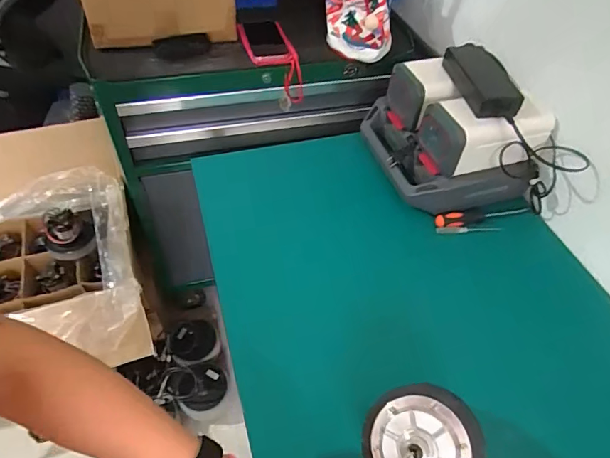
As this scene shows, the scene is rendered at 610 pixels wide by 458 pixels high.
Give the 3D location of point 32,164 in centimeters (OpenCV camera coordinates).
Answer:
(-73.3, -17.3, 115.5)

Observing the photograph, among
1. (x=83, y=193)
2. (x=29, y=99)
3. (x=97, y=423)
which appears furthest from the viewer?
(x=29, y=99)

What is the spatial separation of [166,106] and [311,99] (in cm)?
30.5

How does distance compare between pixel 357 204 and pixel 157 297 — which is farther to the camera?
pixel 157 297

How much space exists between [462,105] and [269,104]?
1.299 ft

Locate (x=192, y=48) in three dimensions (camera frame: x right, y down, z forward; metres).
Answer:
(-0.224, -0.359, 0.852)

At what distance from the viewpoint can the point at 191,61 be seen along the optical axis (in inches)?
32.93

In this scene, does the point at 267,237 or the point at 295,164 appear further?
the point at 267,237

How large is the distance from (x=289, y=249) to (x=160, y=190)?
35.5 centimetres

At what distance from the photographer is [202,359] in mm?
1242

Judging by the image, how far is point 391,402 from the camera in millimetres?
479

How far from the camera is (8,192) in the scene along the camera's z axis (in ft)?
3.857

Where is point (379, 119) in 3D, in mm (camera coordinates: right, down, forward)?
(152, -224, 881)

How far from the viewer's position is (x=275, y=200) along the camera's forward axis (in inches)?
40.87

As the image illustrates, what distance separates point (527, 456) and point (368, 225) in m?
0.644

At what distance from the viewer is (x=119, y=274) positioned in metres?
1.135

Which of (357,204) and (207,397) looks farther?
(207,397)

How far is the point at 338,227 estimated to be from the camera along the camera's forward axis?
109.6cm

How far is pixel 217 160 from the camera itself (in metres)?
0.922

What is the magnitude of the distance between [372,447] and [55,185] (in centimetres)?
110.4

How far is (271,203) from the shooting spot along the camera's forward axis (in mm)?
1038

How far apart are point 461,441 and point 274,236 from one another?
0.726 meters

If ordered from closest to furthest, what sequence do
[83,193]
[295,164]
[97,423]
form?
1. [97,423]
2. [295,164]
3. [83,193]
